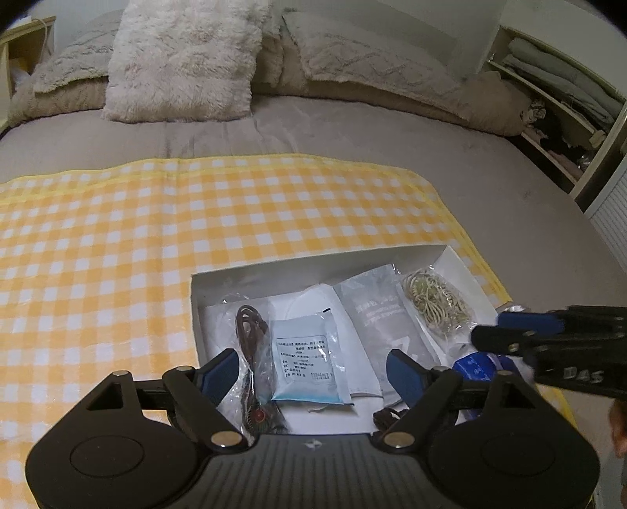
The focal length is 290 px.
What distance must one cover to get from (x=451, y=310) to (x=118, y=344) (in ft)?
1.165

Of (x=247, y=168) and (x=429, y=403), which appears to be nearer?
(x=429, y=403)

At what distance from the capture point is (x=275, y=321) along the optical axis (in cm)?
28.4

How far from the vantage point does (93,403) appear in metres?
0.063

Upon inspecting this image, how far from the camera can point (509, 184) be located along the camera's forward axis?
0.709m

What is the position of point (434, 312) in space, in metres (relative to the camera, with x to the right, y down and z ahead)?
(0.139, 0.033, 0.314)

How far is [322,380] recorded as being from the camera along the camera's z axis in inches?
9.49

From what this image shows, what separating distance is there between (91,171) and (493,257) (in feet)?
2.360

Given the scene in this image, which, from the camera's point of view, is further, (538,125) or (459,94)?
(538,125)

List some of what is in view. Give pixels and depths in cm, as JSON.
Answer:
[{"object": "small labelled packet", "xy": [307, 360], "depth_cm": 25.4}]

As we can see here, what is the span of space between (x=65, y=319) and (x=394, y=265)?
1.241 feet

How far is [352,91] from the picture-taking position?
73.5cm

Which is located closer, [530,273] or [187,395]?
[187,395]

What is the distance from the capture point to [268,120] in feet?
1.860

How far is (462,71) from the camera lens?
1.067 m

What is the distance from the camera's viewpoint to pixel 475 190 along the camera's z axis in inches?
23.66

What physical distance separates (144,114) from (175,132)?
111 millimetres

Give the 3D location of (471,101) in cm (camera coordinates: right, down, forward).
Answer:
(64.3, -73.8, 88.5)
